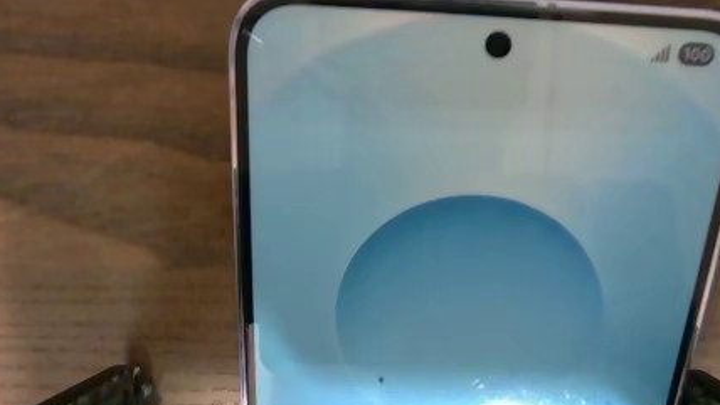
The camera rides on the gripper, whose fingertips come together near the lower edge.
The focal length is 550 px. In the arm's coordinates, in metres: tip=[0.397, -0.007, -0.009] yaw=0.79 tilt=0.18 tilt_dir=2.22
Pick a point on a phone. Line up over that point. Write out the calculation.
Phone: pixel (490, 140)
Going straight down, the gripper lands at: (397, 402)
Offset right in the picture ≈ 0.012 m
Offset up in the picture ≈ 0.047 m
Picture right, in the arm's axes = (cos(yaw), sin(yaw)) = (cos(0.79), sin(0.79)) = (0.704, 0.710)
Picture up, in the arm's axes = (-sin(yaw), cos(yaw)) = (-0.710, 0.704)
Move = offset right · picture right + offset up · picture up = 0.012 · (0.704, 0.710) + 0.047 · (-0.710, 0.704) = (-0.025, 0.042) m
Target = tip + move = (0.397, -0.007) + (-0.025, 0.042) = (0.372, 0.035) m
Distance to move = √((-0.025)² + 0.042²) = 0.049 m
Already lined up (within 0.02 m)? 0.049 ≥ 0.02, so no
